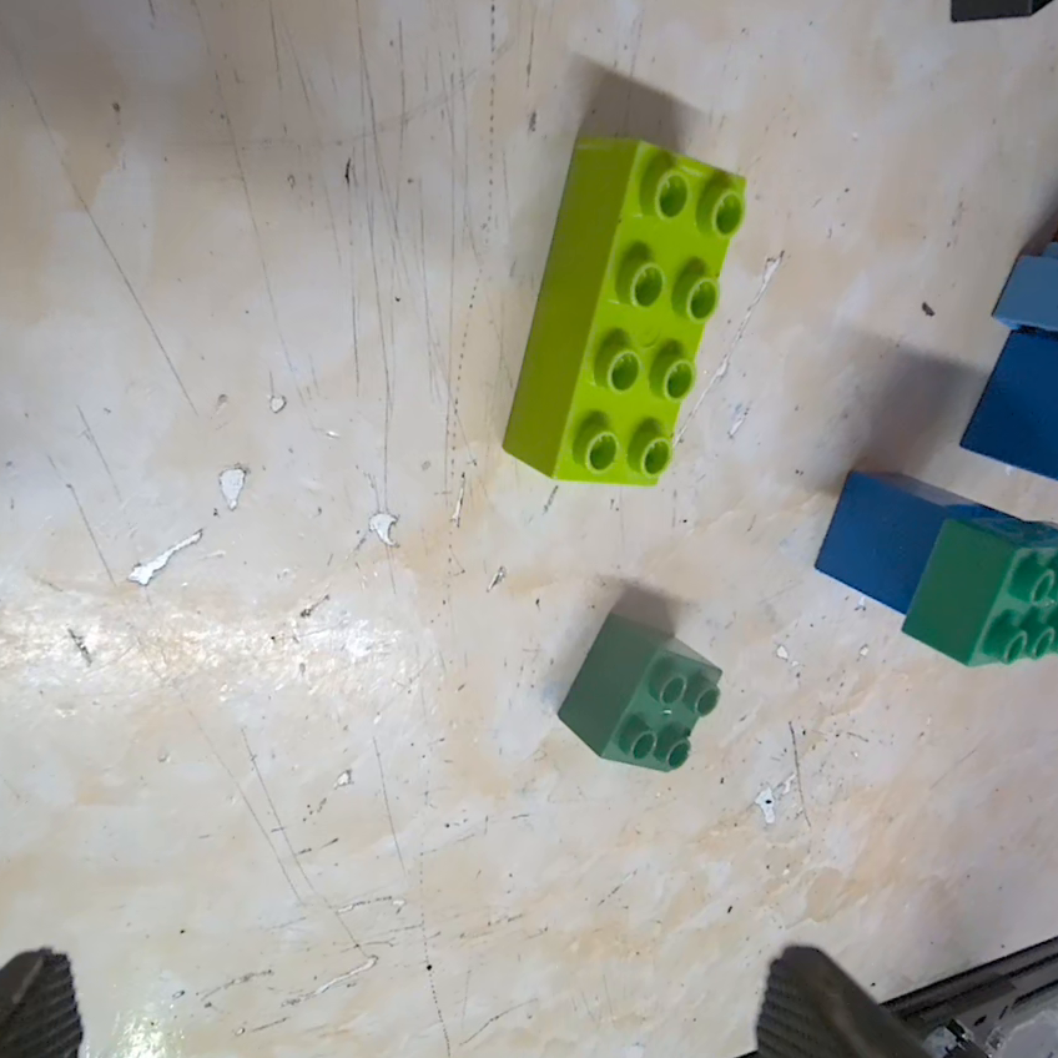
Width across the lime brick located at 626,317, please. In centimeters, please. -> around 4 centimeters
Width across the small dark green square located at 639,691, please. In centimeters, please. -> around 4 centimeters
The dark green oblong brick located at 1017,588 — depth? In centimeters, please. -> around 21 centimeters
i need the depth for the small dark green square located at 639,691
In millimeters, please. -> around 217 millimeters
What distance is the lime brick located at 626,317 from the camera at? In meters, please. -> around 0.17 meters
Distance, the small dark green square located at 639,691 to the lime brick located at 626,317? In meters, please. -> around 0.09 meters
